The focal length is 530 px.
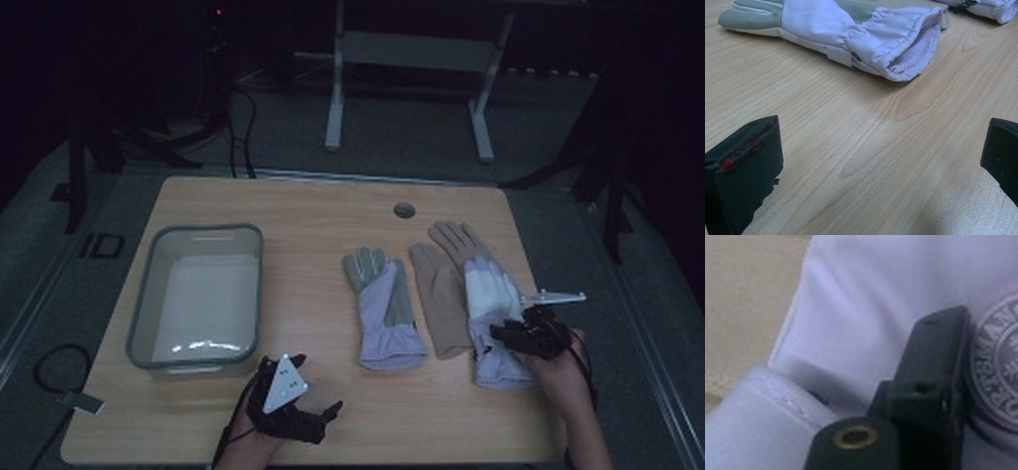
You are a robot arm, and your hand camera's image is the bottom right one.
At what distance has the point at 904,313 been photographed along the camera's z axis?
9.6 cm

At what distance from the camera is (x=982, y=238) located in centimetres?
9.6

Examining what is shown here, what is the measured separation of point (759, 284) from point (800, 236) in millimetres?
18

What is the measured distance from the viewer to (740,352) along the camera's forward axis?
12.8 centimetres

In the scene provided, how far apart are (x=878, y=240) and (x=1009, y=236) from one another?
24mm

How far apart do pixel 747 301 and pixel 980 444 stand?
6.9 centimetres

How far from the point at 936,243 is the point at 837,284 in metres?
0.020

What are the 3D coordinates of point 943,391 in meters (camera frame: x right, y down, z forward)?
(0.011, 0.005, 0.070)

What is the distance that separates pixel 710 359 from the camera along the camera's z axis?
0.130 meters

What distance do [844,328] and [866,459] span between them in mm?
38

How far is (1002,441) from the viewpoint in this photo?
0.289ft

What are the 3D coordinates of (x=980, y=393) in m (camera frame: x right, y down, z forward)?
(0.020, 0.007, 0.088)

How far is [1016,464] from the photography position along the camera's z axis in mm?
87

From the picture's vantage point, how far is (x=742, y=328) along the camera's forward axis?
0.427 ft

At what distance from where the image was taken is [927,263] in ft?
0.319

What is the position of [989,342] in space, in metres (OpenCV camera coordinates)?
(0.022, -0.002, 0.088)

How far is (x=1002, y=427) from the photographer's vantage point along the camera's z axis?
87 mm
